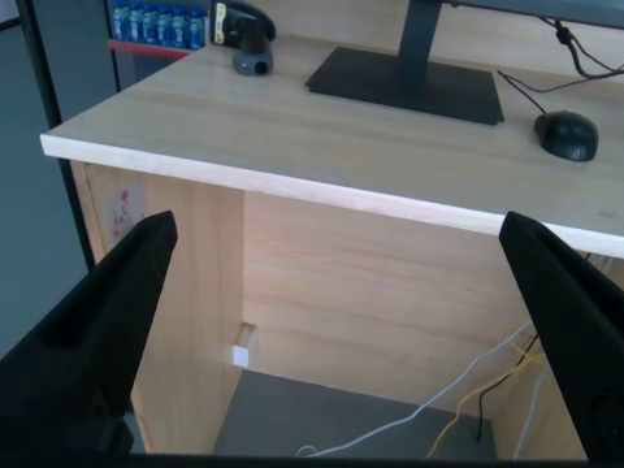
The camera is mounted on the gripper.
Query: From the camera, how far is the point at [606, 425]? Answer in cm. Just the number.
Result: 8.3
Query: Calculate the distance from the point at [20, 150] to the point at [606, 425]. Answer in cm. Just the number.
Result: 250.9
Query: please estimate depth for the point at [498, 317]
Answer in cm. Just the number.
Result: 100.0
